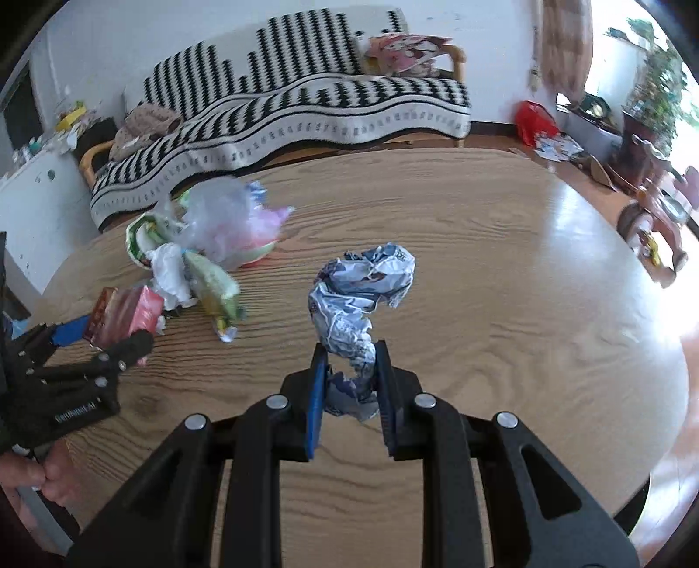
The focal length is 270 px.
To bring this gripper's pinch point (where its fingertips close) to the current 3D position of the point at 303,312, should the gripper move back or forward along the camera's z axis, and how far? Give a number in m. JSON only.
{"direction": "forward", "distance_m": 0.081}

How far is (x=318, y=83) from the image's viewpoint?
986 mm

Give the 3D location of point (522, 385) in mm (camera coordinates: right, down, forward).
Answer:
(118, 68, 147)

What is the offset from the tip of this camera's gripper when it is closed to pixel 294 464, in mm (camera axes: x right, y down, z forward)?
(-36, 73, 7)

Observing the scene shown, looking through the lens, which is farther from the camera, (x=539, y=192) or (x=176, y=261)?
(x=539, y=192)

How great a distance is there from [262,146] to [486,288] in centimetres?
83.7

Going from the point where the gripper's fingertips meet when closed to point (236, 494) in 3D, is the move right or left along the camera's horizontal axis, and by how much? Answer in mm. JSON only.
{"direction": "left", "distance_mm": 26}

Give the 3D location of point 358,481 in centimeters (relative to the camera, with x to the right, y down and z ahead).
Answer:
(0.4, 11.3, 12.6)

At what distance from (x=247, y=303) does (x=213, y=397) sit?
0.289ft

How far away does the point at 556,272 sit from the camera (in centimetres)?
20.3

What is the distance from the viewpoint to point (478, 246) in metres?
0.23

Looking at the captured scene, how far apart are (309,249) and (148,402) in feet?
0.69

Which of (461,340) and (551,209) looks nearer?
(461,340)

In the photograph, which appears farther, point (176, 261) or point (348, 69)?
point (348, 69)

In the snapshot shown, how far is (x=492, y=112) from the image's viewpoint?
142.6 centimetres

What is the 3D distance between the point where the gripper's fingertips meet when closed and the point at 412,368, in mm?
60

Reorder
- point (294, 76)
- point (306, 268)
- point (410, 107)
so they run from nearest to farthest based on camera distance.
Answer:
point (306, 268), point (410, 107), point (294, 76)

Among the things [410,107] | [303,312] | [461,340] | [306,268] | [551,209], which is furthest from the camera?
[410,107]

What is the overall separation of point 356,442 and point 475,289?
148mm

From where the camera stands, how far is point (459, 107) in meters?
0.75

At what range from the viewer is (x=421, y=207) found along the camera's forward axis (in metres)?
0.28

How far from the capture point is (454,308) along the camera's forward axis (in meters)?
0.20

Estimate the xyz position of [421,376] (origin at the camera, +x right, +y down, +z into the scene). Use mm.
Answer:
(46, 59, 165)

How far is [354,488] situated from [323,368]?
9.2 centimetres

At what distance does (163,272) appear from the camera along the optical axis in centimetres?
21.3

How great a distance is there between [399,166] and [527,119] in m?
1.89

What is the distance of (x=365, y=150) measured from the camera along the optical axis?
846mm
